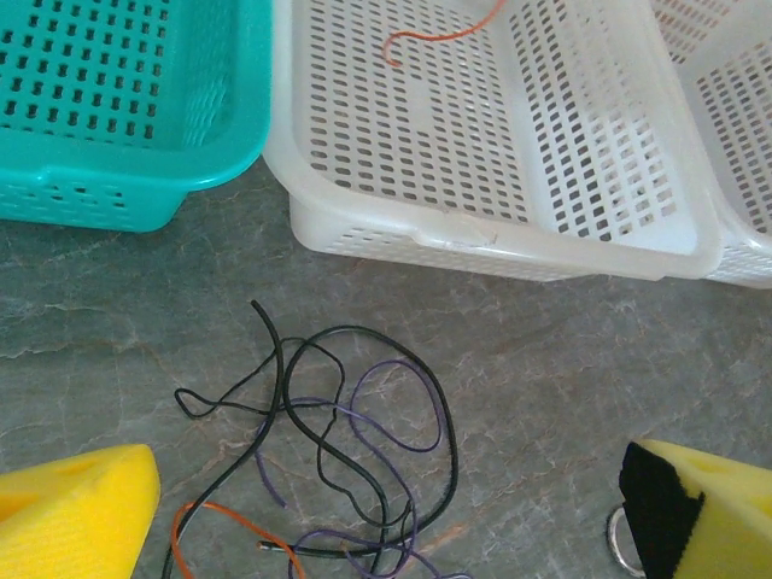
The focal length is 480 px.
If the white basket at (528, 150) were dragged vertically to the bottom of the photo, would the bottom-right quarter contain it? yes
If this photo were flipped left-to-right, on which side would the teal basket at (135, 101) appear, left or right? right
